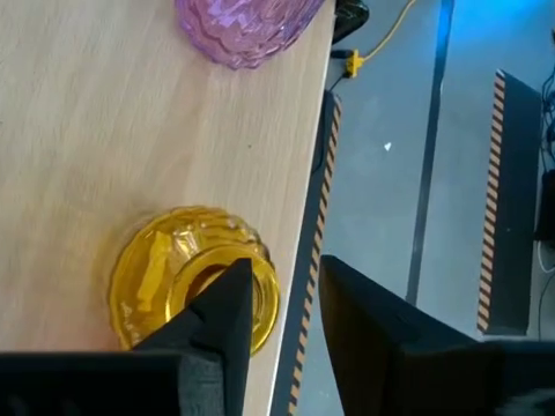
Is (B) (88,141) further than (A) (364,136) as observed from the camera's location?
No

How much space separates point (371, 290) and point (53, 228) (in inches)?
5.89

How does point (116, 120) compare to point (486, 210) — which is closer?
point (116, 120)

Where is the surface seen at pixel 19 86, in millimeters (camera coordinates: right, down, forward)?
(-117, -55, 160)

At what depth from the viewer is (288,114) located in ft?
0.779

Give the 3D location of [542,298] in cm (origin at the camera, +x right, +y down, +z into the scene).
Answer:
(159.4, 54.8, 235.7)

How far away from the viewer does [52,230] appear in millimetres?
166

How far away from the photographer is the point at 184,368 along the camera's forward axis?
3.8cm

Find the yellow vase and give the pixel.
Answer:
(177, 283)

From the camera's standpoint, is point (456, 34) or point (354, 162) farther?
point (456, 34)

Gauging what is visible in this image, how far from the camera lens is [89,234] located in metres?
0.174

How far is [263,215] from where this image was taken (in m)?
0.226

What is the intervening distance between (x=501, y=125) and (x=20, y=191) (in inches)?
98.70

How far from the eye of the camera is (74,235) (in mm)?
171

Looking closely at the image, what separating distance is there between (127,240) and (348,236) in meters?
1.418

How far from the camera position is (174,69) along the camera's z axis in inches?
7.84

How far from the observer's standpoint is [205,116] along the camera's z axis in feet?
0.683

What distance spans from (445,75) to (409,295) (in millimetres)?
1114
